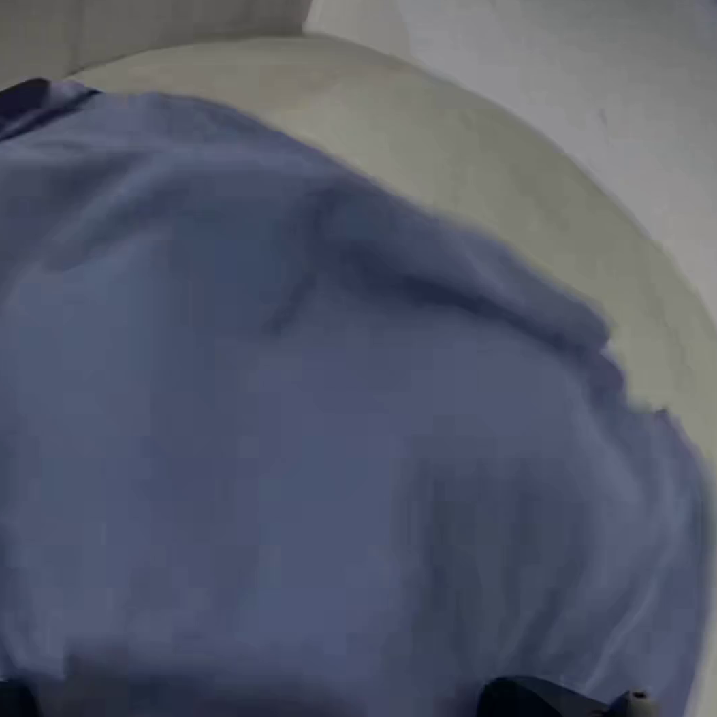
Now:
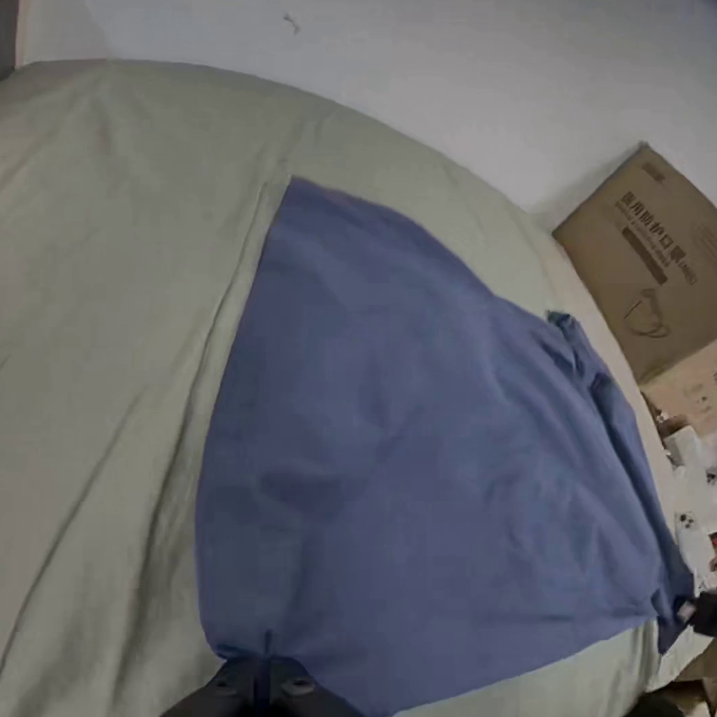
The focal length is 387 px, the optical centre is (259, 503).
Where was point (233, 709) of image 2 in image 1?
on the gripper
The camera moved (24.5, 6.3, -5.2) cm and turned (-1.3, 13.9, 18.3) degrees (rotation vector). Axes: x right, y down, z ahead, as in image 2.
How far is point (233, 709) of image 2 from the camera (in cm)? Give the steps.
Match in image 1: it moves with the camera, so can't triangulate
Depth ≈ 8.0 cm
